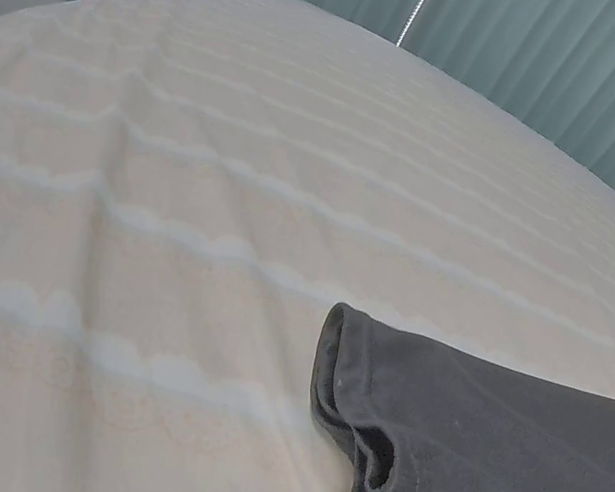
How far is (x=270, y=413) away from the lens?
141mm

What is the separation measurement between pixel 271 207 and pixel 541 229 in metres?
0.33

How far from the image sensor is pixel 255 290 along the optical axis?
0.19 m

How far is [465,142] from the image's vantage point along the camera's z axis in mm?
542

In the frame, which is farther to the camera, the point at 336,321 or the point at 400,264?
the point at 400,264

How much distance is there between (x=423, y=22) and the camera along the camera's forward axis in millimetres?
1383

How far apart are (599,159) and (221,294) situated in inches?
70.30

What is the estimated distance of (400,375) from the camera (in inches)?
6.26

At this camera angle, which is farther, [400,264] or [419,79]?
[419,79]

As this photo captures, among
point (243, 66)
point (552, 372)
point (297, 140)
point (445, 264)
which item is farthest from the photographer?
point (243, 66)

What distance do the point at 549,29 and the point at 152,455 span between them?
5.579ft

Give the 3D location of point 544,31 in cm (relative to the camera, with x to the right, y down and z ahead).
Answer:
(80.2, -89.8, 121.3)

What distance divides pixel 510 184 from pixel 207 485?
0.50 m

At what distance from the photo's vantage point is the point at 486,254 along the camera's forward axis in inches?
11.54

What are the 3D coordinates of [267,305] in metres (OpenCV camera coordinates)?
(-0.019, 0.028, 0.185)

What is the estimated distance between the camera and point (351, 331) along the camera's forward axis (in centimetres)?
17.1

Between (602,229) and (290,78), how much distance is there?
57.4 cm

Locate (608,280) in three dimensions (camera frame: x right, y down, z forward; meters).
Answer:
(0.370, 0.023, 0.368)

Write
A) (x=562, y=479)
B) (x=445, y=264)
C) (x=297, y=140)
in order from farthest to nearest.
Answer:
(x=297, y=140), (x=445, y=264), (x=562, y=479)

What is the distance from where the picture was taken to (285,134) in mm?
330

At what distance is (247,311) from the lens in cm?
17.9

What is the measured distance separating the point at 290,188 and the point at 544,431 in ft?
0.72

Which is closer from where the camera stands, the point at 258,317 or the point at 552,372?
the point at 258,317
